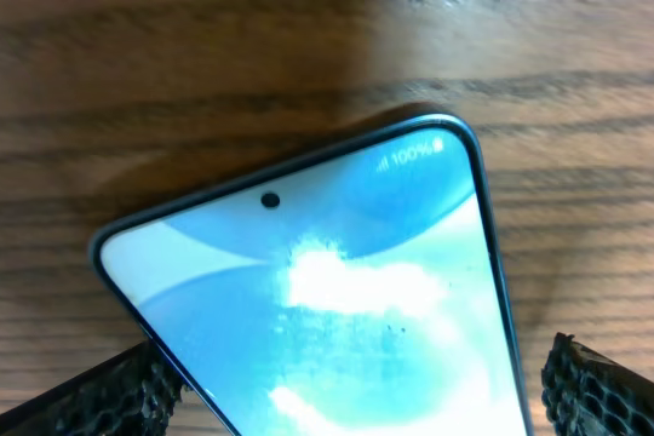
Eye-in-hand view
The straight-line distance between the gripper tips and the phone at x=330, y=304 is 20 millimeters.
